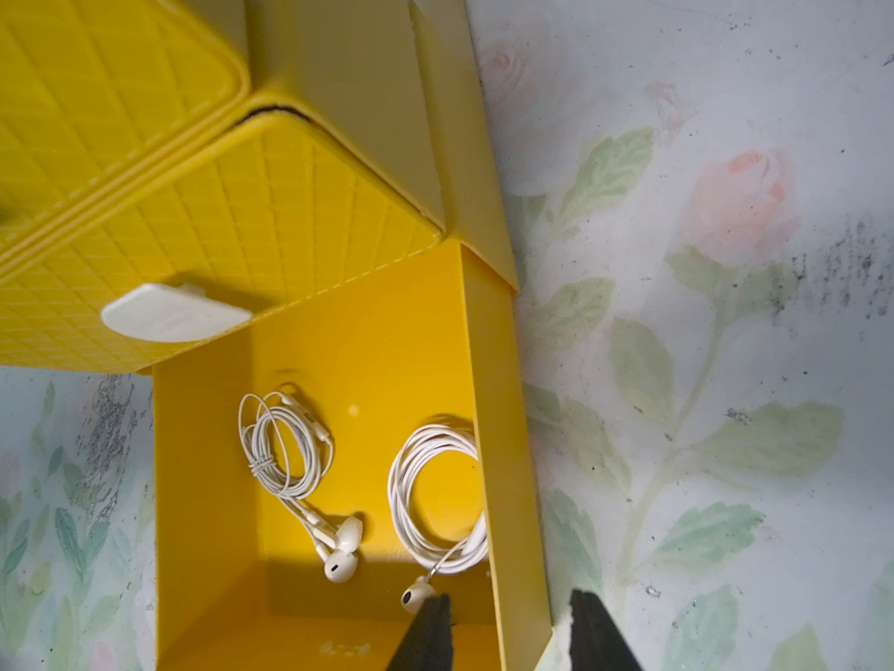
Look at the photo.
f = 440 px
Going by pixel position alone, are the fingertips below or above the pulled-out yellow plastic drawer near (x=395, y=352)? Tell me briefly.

The fingertips appear below the pulled-out yellow plastic drawer near (x=395, y=352) in the image.

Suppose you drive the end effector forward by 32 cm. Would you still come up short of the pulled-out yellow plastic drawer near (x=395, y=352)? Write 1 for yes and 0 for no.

0

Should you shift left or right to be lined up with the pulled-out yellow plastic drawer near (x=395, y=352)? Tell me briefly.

Left, judging by the image.

